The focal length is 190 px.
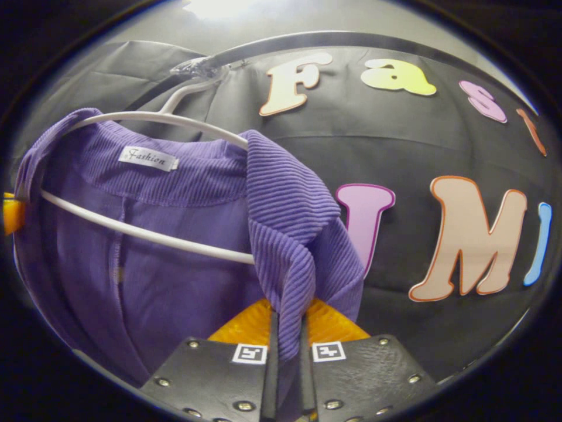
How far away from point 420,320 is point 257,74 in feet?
3.633

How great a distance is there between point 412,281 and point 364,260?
125 millimetres

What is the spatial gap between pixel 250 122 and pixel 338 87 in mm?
315

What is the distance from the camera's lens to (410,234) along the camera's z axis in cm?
31.1

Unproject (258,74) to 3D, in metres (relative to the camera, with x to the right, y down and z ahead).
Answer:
(-0.104, -0.678, 0.607)

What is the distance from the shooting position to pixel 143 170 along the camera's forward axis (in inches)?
4.38

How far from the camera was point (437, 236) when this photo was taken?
27.7 cm

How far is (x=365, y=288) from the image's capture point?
34.3 centimetres

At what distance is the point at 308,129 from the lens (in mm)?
455

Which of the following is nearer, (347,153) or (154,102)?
(347,153)

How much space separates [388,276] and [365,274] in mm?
51

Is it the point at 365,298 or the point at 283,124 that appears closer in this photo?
the point at 365,298

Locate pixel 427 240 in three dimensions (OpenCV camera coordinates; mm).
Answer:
(298, 66, 289)

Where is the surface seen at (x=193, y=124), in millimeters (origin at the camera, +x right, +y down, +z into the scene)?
(-66, -74, 116)

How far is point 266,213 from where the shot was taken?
11.7cm

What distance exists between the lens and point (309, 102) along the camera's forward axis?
0.467 m

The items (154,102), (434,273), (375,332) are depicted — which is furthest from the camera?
(154,102)

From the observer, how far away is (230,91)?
0.631 metres

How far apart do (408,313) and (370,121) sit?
1.718ft

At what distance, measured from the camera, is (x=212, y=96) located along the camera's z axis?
64.2 centimetres

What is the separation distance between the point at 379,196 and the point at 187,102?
2.523 ft

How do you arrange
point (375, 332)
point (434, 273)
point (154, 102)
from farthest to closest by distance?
point (154, 102) → point (375, 332) → point (434, 273)

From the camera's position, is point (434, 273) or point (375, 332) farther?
point (375, 332)
